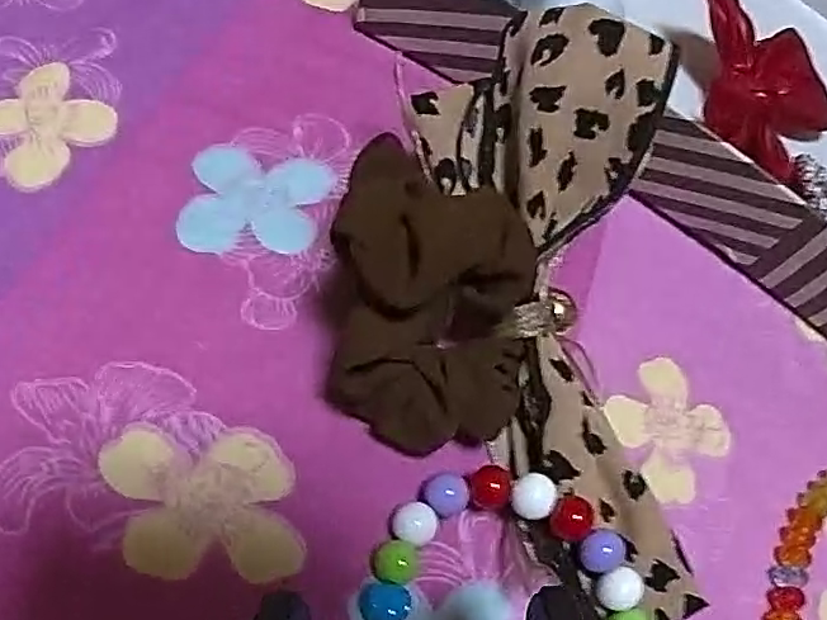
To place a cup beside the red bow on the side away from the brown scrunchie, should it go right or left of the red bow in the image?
right

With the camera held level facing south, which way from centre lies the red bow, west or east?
west

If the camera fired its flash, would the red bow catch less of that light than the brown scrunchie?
yes

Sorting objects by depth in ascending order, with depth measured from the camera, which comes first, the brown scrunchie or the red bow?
the brown scrunchie

